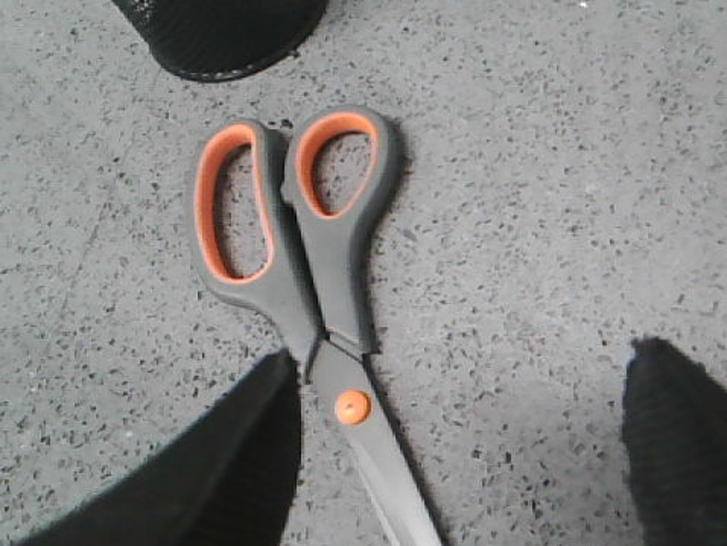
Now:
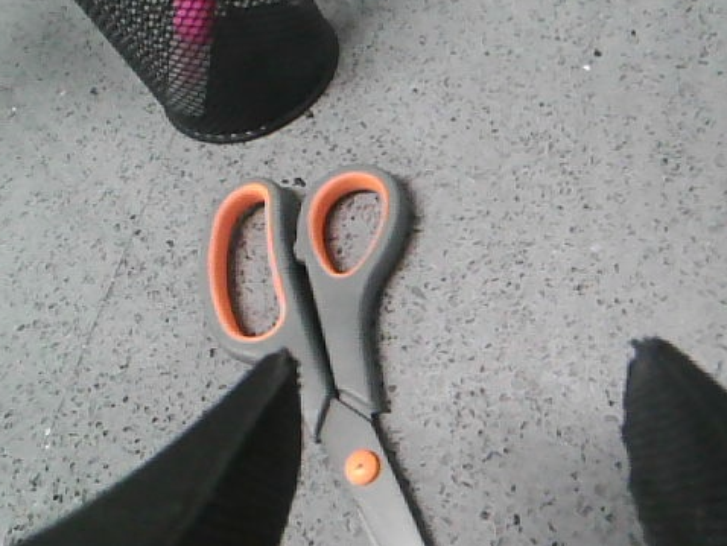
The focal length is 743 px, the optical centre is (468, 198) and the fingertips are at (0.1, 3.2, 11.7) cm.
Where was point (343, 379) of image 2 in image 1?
[333, 320]
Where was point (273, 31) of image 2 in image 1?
out of view
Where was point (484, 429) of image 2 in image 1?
[475, 370]
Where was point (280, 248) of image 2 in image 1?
[267, 191]
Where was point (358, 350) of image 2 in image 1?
[347, 292]
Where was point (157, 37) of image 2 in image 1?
out of view
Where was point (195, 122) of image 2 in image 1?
[179, 60]
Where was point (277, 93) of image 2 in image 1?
[265, 32]
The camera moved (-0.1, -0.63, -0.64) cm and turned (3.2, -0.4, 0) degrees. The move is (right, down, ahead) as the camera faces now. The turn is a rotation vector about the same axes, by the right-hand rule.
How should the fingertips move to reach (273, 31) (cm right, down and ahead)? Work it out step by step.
In image 1: out of view, so can't triangulate
Depth ≈ 29.3 cm
Right of the camera = (x - centre x) * depth / focal length = (273 - 468) * 29.3 / 743 = -7.7 cm
Down from the camera = (y - centre y) * depth / focal length = (31 - 198) * 29.3 / 743 = -6.6 cm
From the fingertips = (right, down, depth) - fingertips = (-7.7, -6.6, 29.3) - (0.1, 3.2, 11.7) = (-7.8, -9.8, 17.6) cm
Is that point where the fingertips would close? no
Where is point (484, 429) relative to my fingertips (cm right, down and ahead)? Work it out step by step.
In image 1: (475, 370)
Lens distortion: small
Corrected for the turn = (475, 370) rotated by (-3.2, 0.4, 0) degrees = (480, 414)
Disparity in y = 414 - 429 = -15 px
Pixels from centre = 414 - 198 = 216 px
Depth = (focal length * move down - pixels from centre * move ahead) / disparity = (743 * (-0.63) - 216 * (-0.64)) / (-15) = (-468.09 - (-138.24)) / (-15) = -329.85 / (-15) = 22.0 cm
Right of the camera = (x - centre x) * depth / focal length = (484 - 468) * 22.0 / 743 = 0.5 cm
Down from the camera = (y - centre y) * depth / focal length = (429 - 198) * 22.0 / 743 = 6.8 cm
From the fingertips = (right, down, depth) - fingertips = (0.5, 6.8, 22.0) - (0.1, 3.2, 11.7) = (0.4, 3.6, 10.3) cm
Is that point where the fingertips would close? no
